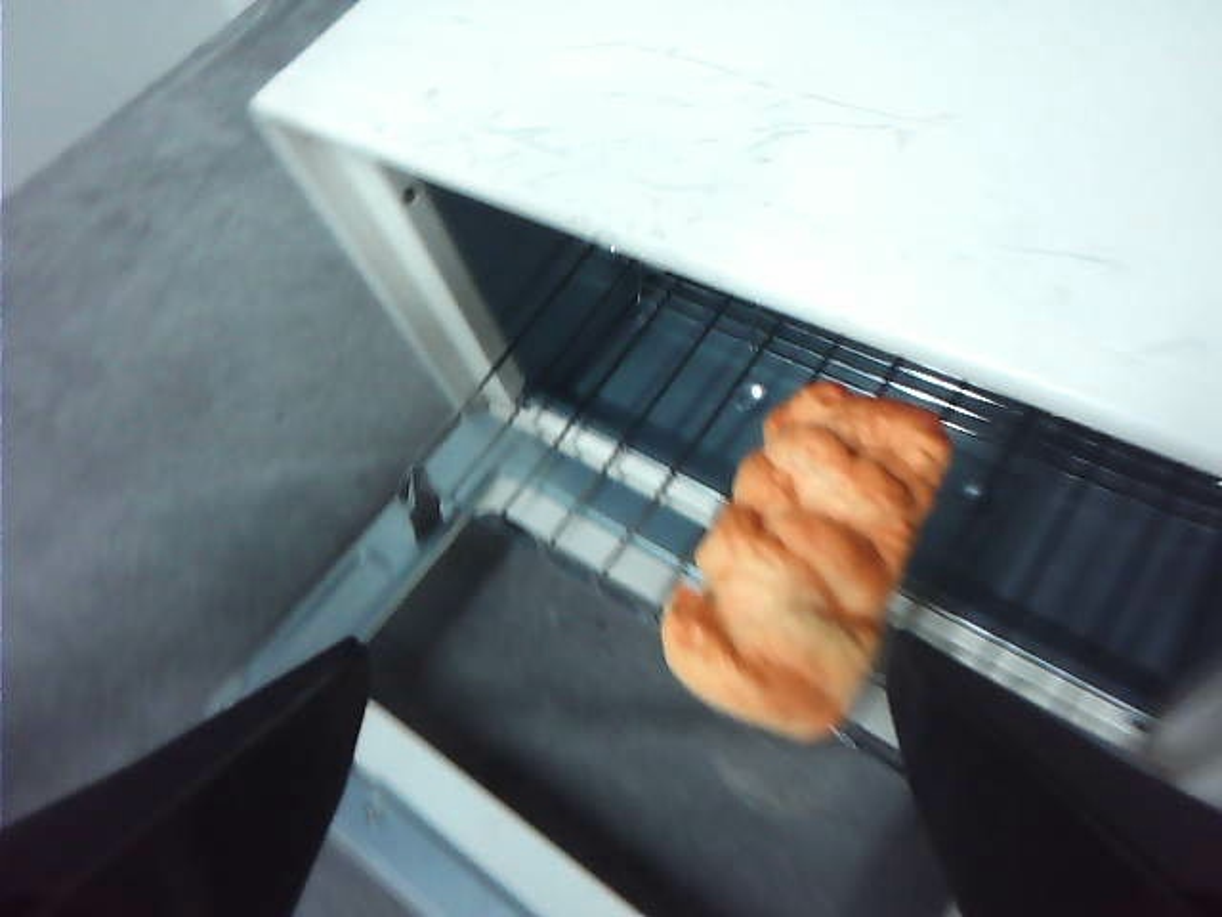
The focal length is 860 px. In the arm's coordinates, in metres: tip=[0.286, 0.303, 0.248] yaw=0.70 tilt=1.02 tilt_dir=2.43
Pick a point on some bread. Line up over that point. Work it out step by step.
Bread: at (804, 554)
Going straight down, the gripper lands at: (777, 908)
Gap right in the image: about 0.025 m
Gap up in the image: about 0.065 m
Image right, in the arm's axes = (cos(yaw), sin(yaw)) = (cos(0.70), sin(0.70)) = (0.765, 0.644)
Image up, in the arm's axes = (-sin(yaw), cos(yaw)) = (-0.644, 0.765)
Move = gap right * image right + gap up * image up = 0.025 * (0.765, 0.644) + 0.065 * (-0.644, 0.765) = (-0.023, 0.066) m
New position = tip + move = (0.286, 0.303) + (-0.023, 0.066) = (0.263, 0.369) m
Distance to move = sqrt((-0.023)^2 + 0.066^2) = 0.070 m
Lined up before the move (within 0.02 m)? 0.070 >= 0.02, so no
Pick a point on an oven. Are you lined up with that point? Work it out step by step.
Oven: at (625, 224)
Going straight down, the gripper lands at: (777, 908)
Gap right in the image: about -0.003 m
Gap up in the image: about 0.103 m
Image right, in the arm's axes = (cos(yaw), sin(yaw)) = (cos(0.70), sin(0.70)) = (0.765, 0.644)
Image up, in the arm's axes = (-sin(yaw), cos(yaw)) = (-0.644, 0.765)
Move = gap right * image right + gap up * image up = -0.003 * (0.765, 0.644) + 0.103 * (-0.644, 0.765) = (-0.069, 0.077) m
New position = tip + move = (0.286, 0.303) + (-0.069, 0.077) = (0.217, 0.380) m
Distance to move = sqrt((-0.069)^2 + 0.077^2) = 0.103 m
Lined up (within 0.02 m)? 0.103 >= 0.02, so no
